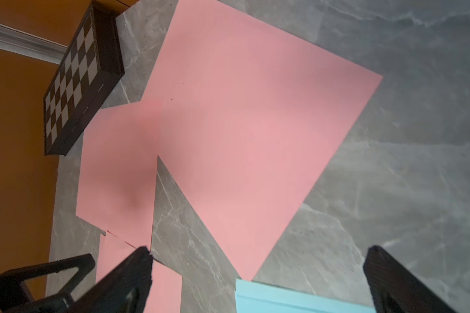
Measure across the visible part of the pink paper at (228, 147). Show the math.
True size ~ 21.2 cm
Endpoints: (198, 214), (283, 31)
Apparent size = sqrt((283 - 198)**2 + (214 - 31)**2) = 202 px
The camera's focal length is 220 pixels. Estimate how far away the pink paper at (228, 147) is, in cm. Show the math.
Depth = focal length * true size / apparent size = 220 * 21.2 / 202 = 23.1 cm
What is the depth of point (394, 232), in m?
0.150
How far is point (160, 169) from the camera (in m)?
0.312
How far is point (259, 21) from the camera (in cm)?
23.5
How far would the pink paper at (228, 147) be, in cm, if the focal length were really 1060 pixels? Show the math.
Depth = focal length * true size / apparent size = 1060 * 21.2 / 202 = 111.2 cm
